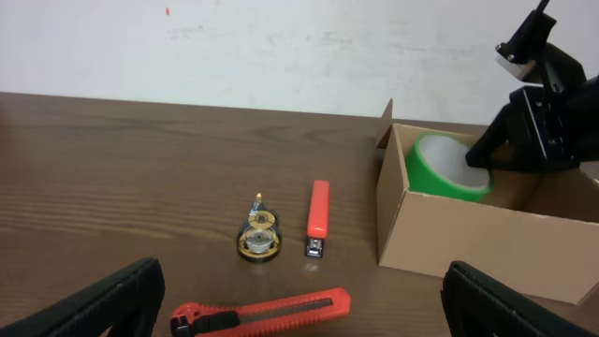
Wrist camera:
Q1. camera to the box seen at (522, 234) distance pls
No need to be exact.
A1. Approx. 251 mm.

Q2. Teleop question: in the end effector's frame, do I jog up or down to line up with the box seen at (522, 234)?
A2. Down.

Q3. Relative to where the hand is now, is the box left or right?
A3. Right.

